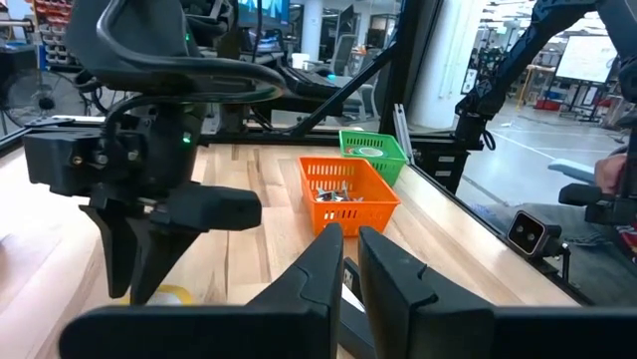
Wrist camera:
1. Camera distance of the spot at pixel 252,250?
367 mm
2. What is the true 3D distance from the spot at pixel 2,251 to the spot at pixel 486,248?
540 mm
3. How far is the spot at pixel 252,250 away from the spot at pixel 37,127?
507 mm
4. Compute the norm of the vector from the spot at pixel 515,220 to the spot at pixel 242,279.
354 mm
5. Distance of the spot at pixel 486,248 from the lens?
421 mm
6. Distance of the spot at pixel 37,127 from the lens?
570 mm
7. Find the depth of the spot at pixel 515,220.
424 mm
